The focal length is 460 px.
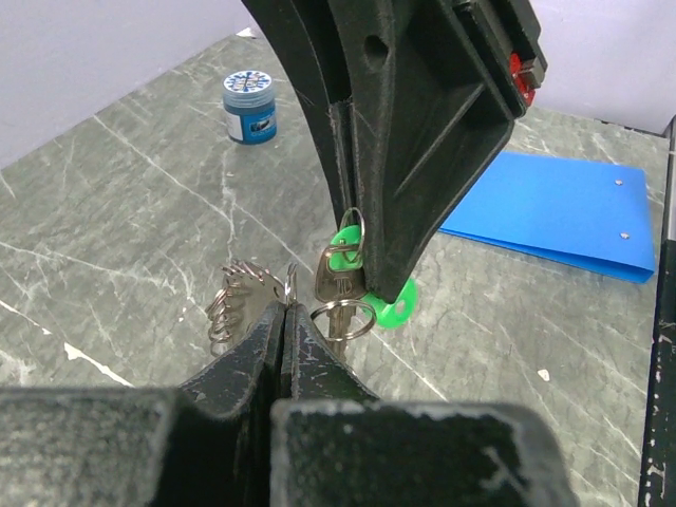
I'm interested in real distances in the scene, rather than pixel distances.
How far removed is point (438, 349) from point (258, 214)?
23.4 cm

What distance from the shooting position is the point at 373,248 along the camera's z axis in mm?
148

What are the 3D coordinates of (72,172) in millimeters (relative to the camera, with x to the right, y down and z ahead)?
(-324, -99, 533)

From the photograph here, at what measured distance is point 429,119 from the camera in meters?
0.154

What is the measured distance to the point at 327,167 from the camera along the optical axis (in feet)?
0.522

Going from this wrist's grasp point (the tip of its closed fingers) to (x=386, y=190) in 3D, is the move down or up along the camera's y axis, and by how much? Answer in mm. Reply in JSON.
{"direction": "up", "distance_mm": 38}

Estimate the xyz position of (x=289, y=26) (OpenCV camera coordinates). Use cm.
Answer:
(-1.6, -7.2, 14.5)

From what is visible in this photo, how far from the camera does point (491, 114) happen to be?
0.163 meters

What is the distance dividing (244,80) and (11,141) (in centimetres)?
29.9

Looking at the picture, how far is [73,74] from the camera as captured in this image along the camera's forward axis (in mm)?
579

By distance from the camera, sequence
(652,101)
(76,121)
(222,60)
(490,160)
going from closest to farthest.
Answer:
(490,160), (76,121), (652,101), (222,60)

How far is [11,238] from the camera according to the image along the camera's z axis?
0.454 meters

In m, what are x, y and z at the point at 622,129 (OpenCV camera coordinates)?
(0.378, -0.165, 0.631)

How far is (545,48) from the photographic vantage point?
663 mm

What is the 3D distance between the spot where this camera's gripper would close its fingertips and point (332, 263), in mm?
21

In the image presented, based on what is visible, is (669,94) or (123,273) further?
(669,94)

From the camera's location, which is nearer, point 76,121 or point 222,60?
point 76,121

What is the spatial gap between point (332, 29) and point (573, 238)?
0.395 m

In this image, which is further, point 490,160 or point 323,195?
point 323,195

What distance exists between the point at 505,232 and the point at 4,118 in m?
0.589

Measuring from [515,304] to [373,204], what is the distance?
0.321 metres

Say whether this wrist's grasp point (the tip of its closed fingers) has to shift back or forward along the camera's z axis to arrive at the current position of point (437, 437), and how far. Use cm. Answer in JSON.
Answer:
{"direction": "back", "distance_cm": 11.6}

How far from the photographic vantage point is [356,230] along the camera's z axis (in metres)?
0.152

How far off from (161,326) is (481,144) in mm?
319

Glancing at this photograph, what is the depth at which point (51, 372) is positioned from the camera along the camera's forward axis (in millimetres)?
353

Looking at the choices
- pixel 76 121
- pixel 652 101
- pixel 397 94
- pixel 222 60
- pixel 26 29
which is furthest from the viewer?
pixel 222 60

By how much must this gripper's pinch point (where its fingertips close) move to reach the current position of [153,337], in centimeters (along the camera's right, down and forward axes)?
(-14.2, 5.4, 23.2)
